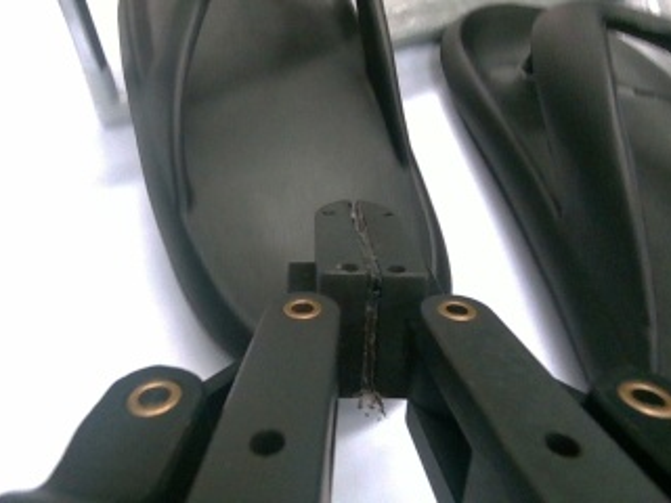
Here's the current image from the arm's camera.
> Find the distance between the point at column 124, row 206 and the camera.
~18.2 centimetres
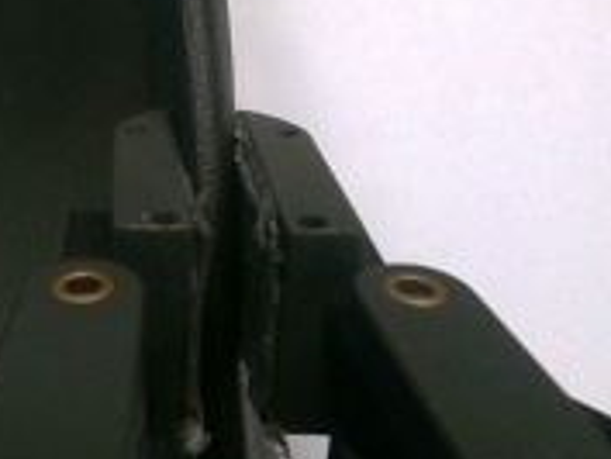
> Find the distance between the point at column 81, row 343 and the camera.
~6.5 centimetres
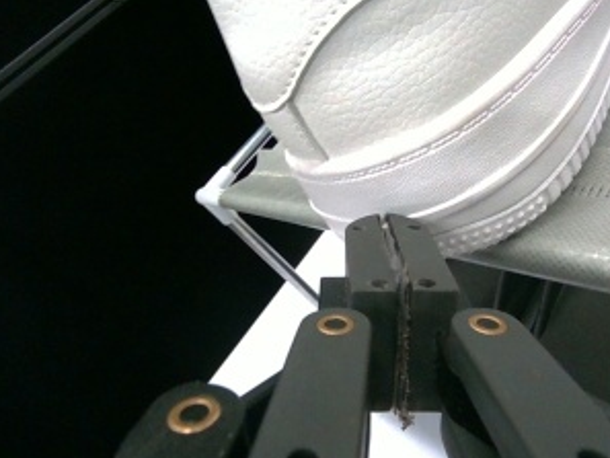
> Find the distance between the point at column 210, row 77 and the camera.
~108.3 centimetres
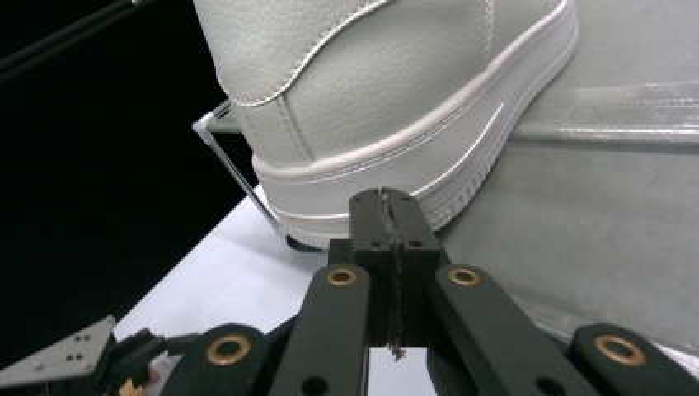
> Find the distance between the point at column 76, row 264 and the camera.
~104.2 centimetres
